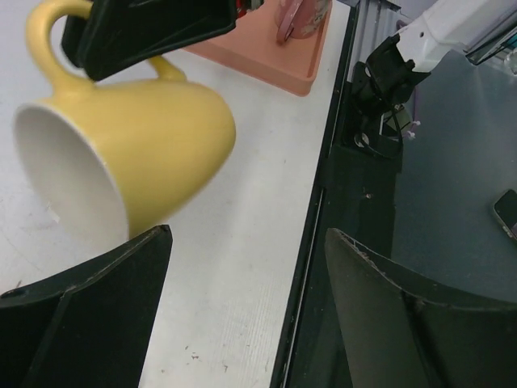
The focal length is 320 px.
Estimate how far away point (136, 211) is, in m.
0.137
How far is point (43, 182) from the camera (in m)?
0.161
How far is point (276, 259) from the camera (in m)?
0.477
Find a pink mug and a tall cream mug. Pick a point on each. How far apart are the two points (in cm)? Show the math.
Pink mug: pixel (299, 18), depth: about 55.5 cm
Tall cream mug: pixel (115, 155), depth: about 12.7 cm
Offset across the image: about 32.7 cm
Depth offset = 55.5 - 12.7 = 42.8 cm
Distance = sqrt(offset across the image^2 + depth offset^2) = sqrt(32.7^2 + 42.8^2) = 53.9 cm
